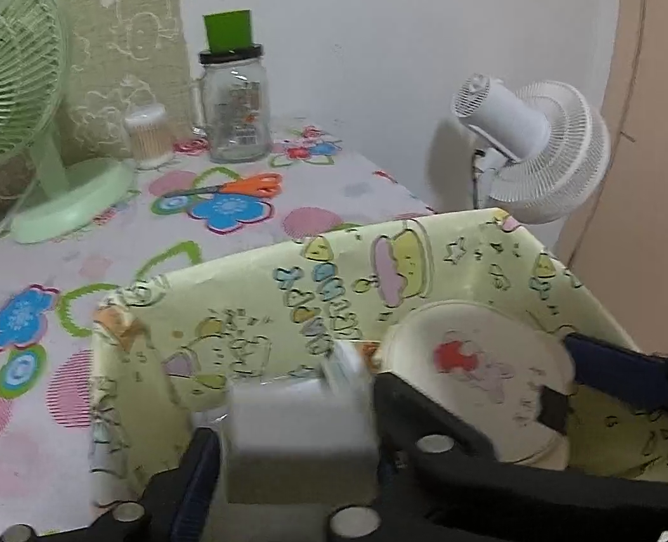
distance from camera to the surface at (238,278): 150 mm
distance from camera to the surface at (231,45): 370 mm
the surface at (259,486) depth estimate: 93 mm
viewer distance to the surface at (350,167): 445 mm
the surface at (69,501) depth from viewpoint: 149 mm
nearest to cam (the surface at (141,380)|the surface at (398,175)): The surface at (141,380)
